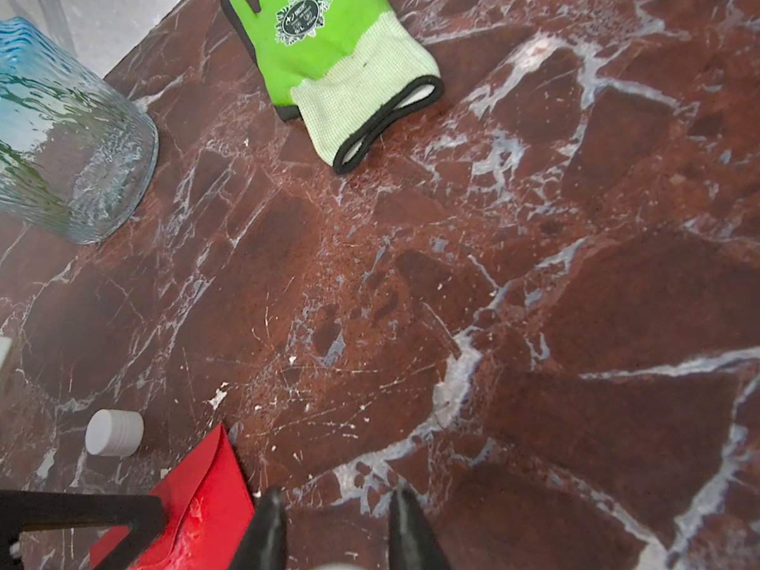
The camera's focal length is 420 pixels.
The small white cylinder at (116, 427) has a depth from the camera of 24.6 cm.
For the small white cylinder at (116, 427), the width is 3.1 cm.
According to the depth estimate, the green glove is 26.3 cm from the camera.
